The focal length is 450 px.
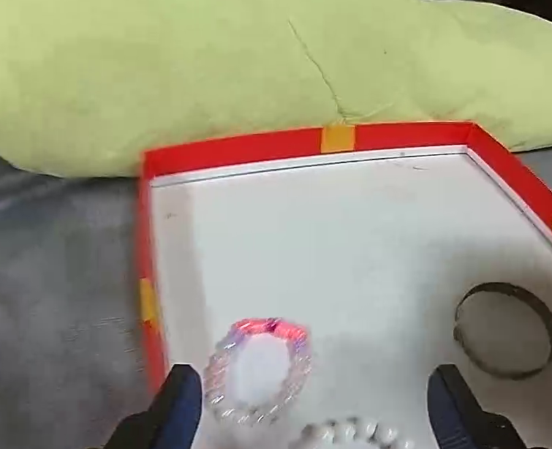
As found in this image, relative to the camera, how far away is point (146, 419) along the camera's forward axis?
0.287 ft

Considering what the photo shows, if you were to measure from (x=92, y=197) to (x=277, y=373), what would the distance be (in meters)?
0.19

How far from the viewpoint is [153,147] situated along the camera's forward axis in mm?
290

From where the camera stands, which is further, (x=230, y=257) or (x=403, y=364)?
(x=230, y=257)

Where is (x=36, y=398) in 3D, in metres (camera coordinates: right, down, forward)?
(-0.118, 0.081, 0.183)

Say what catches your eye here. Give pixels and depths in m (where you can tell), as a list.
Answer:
- dark metal bangle (505, 340)
- long green pillow (180, 48): 0.264 m
- clear crystal bracelet (258, 372)

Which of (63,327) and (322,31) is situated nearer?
(63,327)

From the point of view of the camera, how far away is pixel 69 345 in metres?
0.21

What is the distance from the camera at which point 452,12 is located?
368mm

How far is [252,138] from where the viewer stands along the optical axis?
0.30 meters

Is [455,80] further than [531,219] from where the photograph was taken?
Yes

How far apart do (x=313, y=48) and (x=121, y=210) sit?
0.560 ft

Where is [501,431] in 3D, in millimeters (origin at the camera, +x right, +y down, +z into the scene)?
(47, 43, 78)

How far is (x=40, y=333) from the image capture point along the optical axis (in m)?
0.21

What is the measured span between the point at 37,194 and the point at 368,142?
254 millimetres

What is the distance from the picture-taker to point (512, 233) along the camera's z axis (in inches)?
10.72

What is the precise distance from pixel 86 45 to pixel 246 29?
102 mm

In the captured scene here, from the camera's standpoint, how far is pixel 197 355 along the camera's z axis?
0.666 feet
